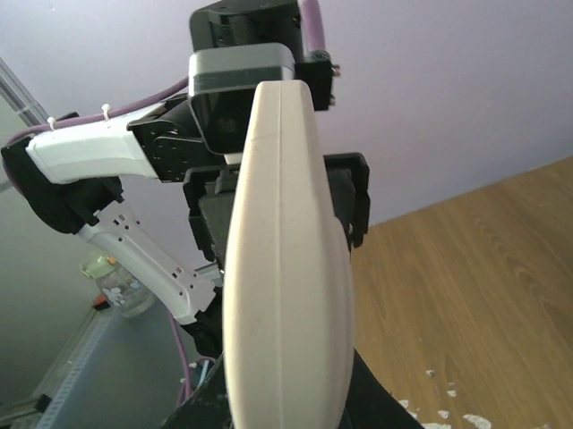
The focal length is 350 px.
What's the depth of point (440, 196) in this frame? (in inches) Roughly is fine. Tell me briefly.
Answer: Roughly 30 inches from the viewpoint.
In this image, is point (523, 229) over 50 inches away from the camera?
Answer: Nope
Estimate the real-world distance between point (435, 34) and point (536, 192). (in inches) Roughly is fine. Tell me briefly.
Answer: 13 inches
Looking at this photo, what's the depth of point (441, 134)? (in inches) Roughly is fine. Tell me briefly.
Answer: Close to 27 inches.
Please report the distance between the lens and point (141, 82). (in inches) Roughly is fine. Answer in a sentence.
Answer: That's 26 inches.
